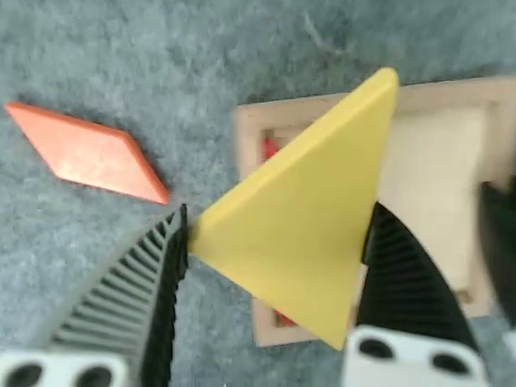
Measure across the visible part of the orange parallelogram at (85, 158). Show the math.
Physical span ≈ 2.7 cm
Edge pixels: (79, 183), (95, 123)
Span in the image = √((95 − 79)² + (183 − 123)²) = 62 px
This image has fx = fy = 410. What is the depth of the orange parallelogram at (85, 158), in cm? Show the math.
Depth = focal length × physical span ÷ span in the image = 410 × 2.7 ÷ 62 = 17.9 cm
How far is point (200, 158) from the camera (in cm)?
17.7
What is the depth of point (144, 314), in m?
0.084
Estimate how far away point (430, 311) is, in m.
0.083
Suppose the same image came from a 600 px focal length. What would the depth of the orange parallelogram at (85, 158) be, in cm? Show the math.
Depth = focal length × physical span ÷ span in the image = 600 × 2.7 ÷ 62 = 26.1 cm
